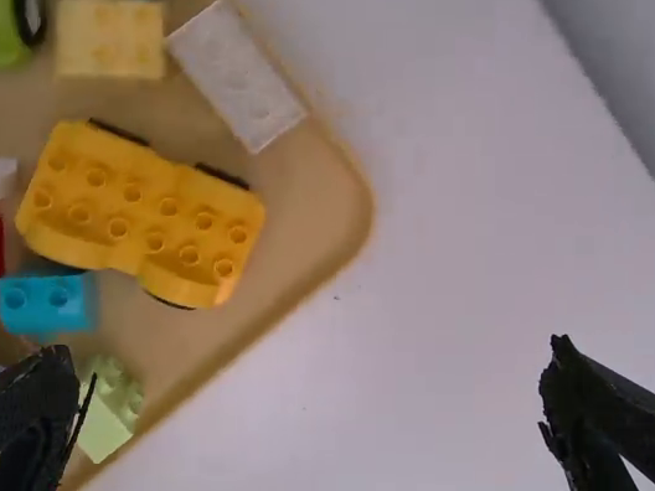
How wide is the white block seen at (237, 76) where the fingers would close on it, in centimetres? approx. 3.2cm
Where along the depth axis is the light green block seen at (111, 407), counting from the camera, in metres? approx. 0.208m
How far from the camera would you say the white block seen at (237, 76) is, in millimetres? approx. 222mm
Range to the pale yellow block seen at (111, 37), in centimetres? approx. 20.3cm
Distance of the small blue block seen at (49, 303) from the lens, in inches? approx. 7.6in
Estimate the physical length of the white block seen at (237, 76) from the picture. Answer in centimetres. approx. 6.4cm
